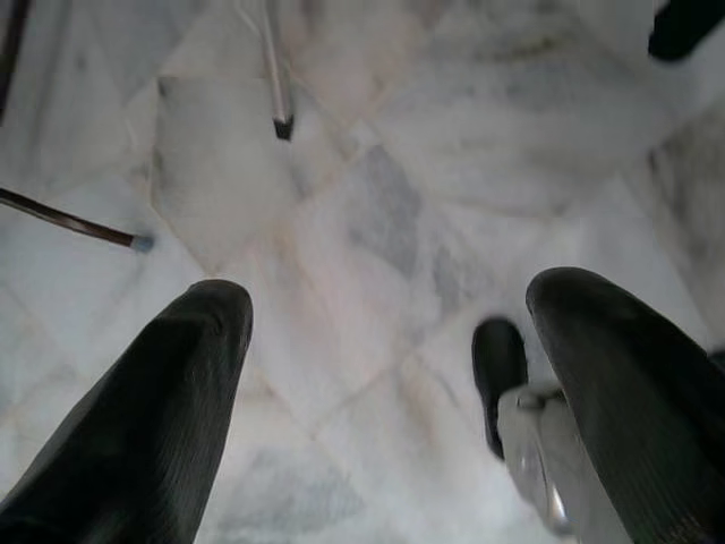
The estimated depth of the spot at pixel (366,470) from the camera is 0.651 meters.
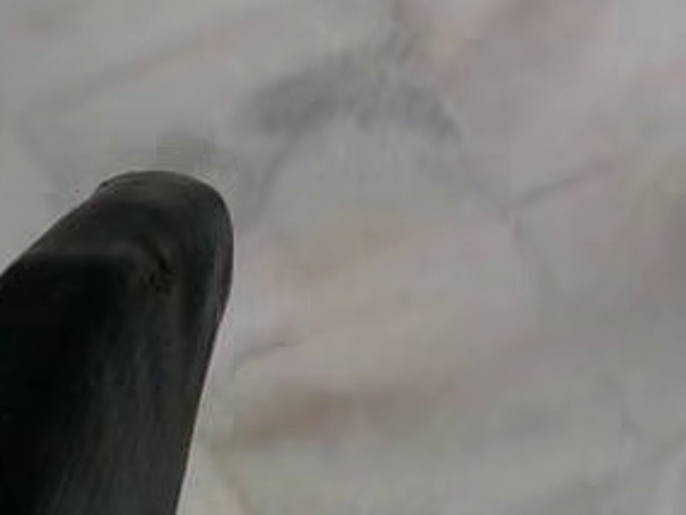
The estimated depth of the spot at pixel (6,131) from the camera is 0.729 meters.
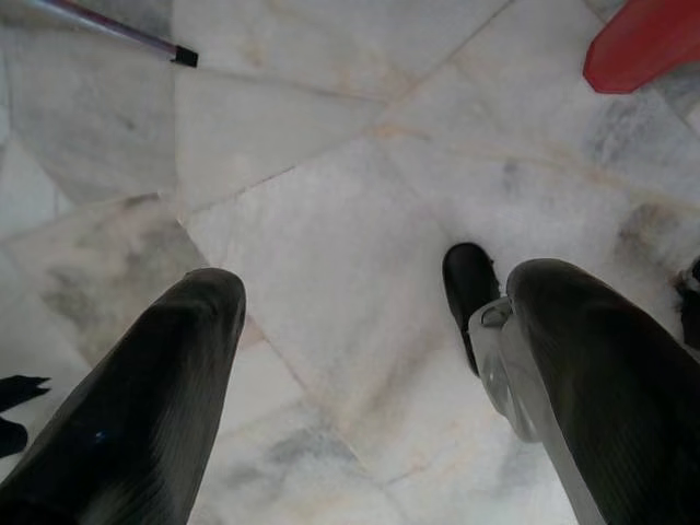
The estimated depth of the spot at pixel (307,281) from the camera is 0.670 meters.
